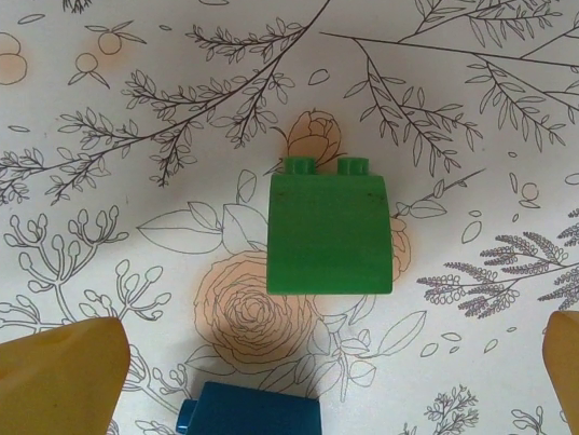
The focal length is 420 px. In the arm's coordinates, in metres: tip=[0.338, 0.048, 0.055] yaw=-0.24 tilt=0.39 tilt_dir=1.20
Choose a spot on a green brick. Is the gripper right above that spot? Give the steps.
Green brick: at (329, 234)
Spot straight below the gripper: (328, 279)
Error right in the picture ≈ -0.001 m
Error up in the picture ≈ 0.020 m
Picture right, in the arm's axes = (cos(yaw), sin(yaw)) = (cos(-0.24), sin(-0.24)) = (0.971, -0.238)
Picture up, in the arm's axes = (-sin(yaw), cos(yaw)) = (0.238, 0.971)
Move = error right × picture right + error up × picture up = -0.001 × (0.971, -0.238) + 0.020 × (0.238, 0.971) = (0.004, 0.020) m
Goal = tip + move = (0.338, 0.048) + (0.004, 0.020) = (0.342, 0.068) m
Length of the move = √(0.004² + 0.020²) = 0.02040 m
Lined up (within 0.02 m)? 0.02040 ≥ 0.02, so no
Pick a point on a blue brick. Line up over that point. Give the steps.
Blue brick: at (254, 417)
Spot straight below the gripper: (328, 279)
Error right in the picture ≈ -0.023 m
Error up in the picture ≈ -0.037 m
Picture right, in the arm's axes = (cos(yaw), sin(yaw)) = (cos(-0.24), sin(-0.24)) = (0.971, -0.238)
Picture up, in the arm's axes = (-sin(yaw), cos(yaw)) = (0.238, 0.971)
Move = error right × picture right + error up × picture up = -0.023 × (0.971, -0.238) + (-0.037) × (0.238, 0.971) = (-0.031, -0.030) m
Goal = tip + move = (0.338, 0.048) + (-0.031, -0.030) = (0.307, 0.018) m
Length of the move = √((-0.031)² + (-0.030)²) = 0.043 m
Lined up already (within 0.02 m)? 0.043 ≥ 0.02, so no
